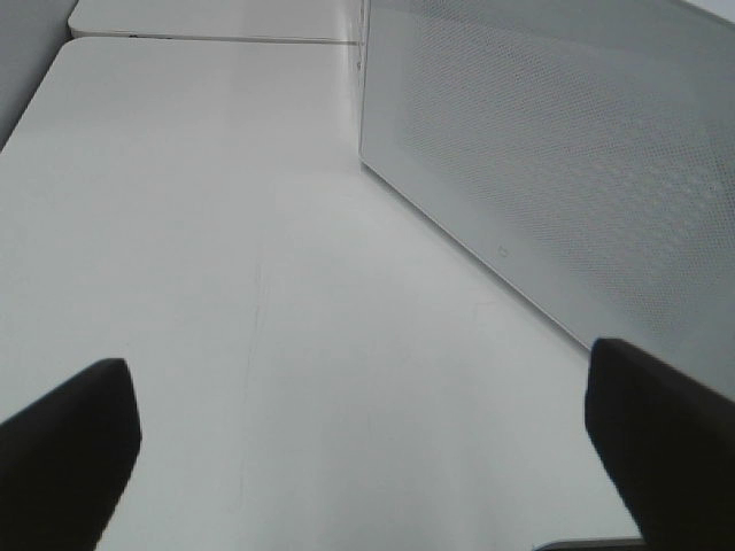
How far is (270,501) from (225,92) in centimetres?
43.6

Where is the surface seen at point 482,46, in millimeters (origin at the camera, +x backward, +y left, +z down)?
(-365, -75, -131)

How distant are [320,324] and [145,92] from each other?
1.168 feet

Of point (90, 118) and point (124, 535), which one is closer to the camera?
point (124, 535)

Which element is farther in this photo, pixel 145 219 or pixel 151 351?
pixel 145 219

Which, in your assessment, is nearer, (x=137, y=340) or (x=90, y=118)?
(x=137, y=340)

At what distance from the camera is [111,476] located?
0.358 ft

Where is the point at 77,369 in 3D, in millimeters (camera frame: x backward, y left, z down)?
(-395, 199, 82)

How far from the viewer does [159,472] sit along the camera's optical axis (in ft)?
1.15

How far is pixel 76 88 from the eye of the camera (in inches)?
24.09

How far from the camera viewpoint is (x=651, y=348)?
36.6cm

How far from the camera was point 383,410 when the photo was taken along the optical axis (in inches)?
15.12

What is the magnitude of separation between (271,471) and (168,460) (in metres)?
0.07

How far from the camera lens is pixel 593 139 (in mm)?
332

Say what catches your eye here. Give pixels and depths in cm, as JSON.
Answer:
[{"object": "swung-out door", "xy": [551, 173], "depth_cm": 36.7}]

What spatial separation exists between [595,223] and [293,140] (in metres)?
0.32

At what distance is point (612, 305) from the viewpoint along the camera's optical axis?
0.38 metres

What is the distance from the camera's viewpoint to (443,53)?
394 mm
